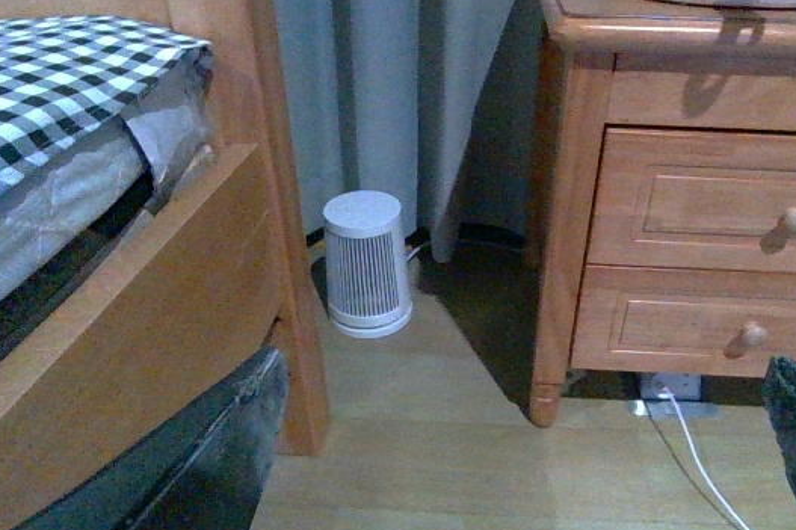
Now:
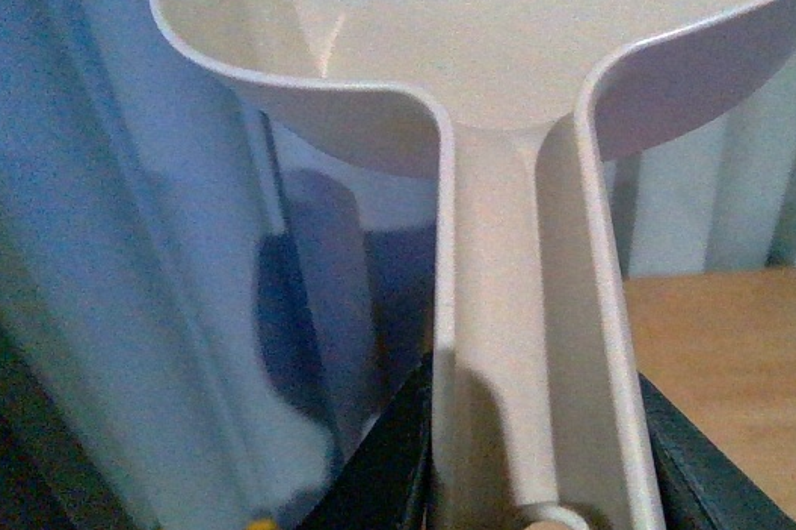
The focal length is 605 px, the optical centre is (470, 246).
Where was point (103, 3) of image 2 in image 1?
out of view
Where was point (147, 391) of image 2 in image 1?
hidden
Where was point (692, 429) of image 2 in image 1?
on the gripper
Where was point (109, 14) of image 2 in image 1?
out of view
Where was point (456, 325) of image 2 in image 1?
moved
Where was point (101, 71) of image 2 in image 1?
out of view
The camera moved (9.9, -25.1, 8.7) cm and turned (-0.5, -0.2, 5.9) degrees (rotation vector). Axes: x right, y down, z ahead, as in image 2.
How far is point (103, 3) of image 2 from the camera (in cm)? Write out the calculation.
Same point in image 1: out of view, so can't triangulate
Estimated depth ≈ 47.1 cm
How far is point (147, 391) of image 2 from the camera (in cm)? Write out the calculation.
Same point in image 1: hidden, so can't triangulate
Estimated depth ≈ 70.7 cm
